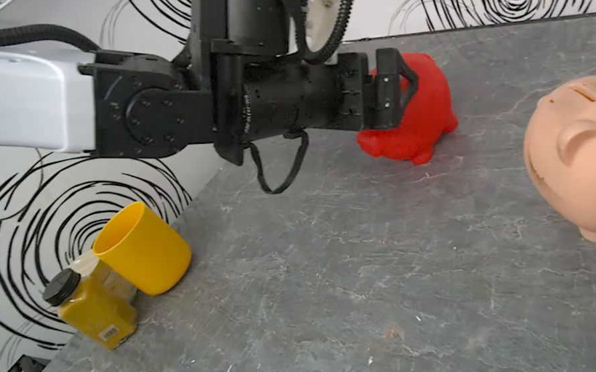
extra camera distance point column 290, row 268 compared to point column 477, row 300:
163 mm.
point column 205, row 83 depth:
327 mm.
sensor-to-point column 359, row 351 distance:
391 mm.
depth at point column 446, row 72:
596 mm.
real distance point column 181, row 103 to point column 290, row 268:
254 mm.
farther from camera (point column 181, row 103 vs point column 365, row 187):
Point column 365, row 187.
